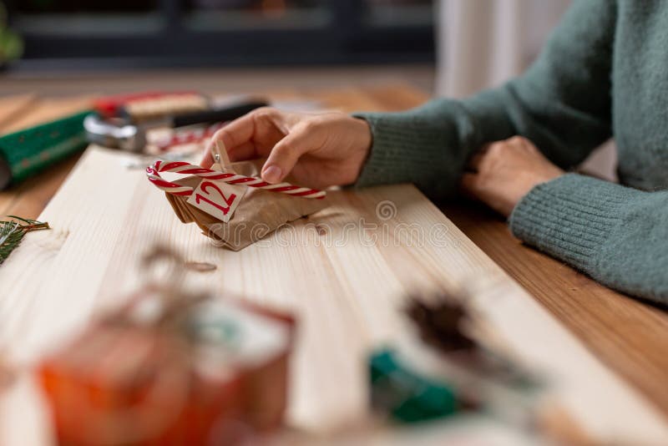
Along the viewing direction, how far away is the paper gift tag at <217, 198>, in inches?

32.3 in

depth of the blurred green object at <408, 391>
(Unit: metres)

0.574 m

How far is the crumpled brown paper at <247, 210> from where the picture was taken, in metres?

0.839 m

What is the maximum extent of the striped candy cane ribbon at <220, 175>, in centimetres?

14.6 cm

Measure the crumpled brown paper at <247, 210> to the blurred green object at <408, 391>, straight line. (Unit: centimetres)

30.6 cm

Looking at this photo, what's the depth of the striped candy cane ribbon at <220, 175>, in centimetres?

83.4 cm

